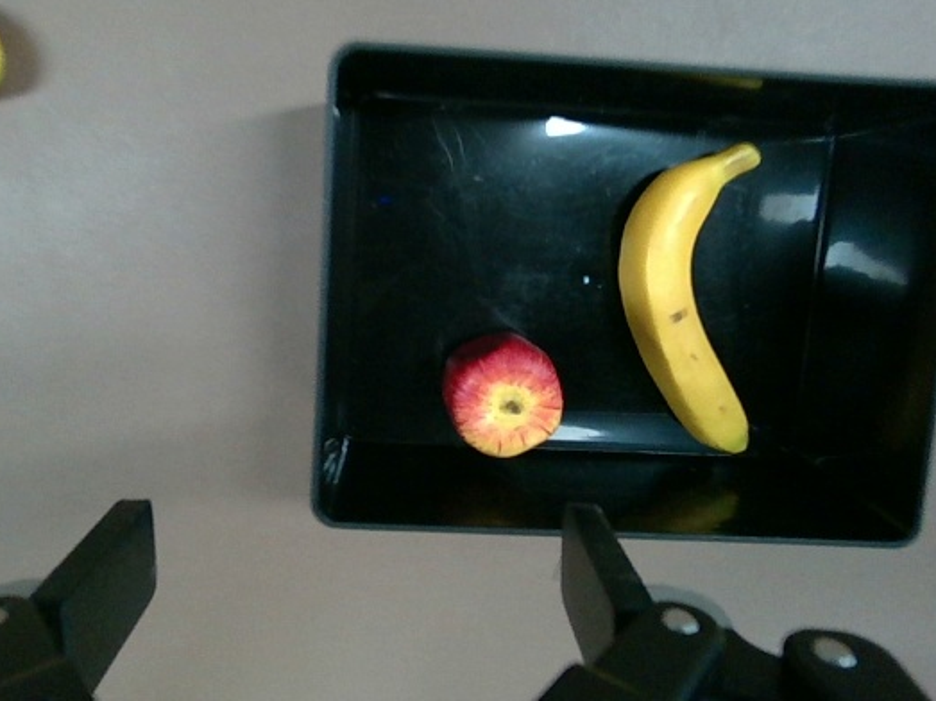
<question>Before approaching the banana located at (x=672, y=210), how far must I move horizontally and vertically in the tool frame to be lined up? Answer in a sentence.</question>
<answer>The gripper should go 16.7 cm to the right and 8.1 cm up.</answer>
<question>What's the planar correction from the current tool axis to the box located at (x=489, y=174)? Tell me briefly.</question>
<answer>Shift 6.5 cm to the right and 10.4 cm up.</answer>
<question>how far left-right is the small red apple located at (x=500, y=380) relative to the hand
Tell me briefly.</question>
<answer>6.5 cm to the right.</answer>
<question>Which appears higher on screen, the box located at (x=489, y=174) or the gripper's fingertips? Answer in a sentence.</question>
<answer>The box located at (x=489, y=174) is higher in the image.</answer>
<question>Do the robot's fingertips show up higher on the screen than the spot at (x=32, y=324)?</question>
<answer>No.</answer>
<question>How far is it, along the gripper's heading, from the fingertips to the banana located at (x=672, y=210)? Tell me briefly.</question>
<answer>24.5 cm or so.</answer>
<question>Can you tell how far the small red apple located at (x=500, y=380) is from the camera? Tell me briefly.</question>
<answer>About 38.4 cm.</answer>
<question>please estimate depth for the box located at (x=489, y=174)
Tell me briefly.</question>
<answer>The box located at (x=489, y=174) sits about 43.2 cm away.</answer>
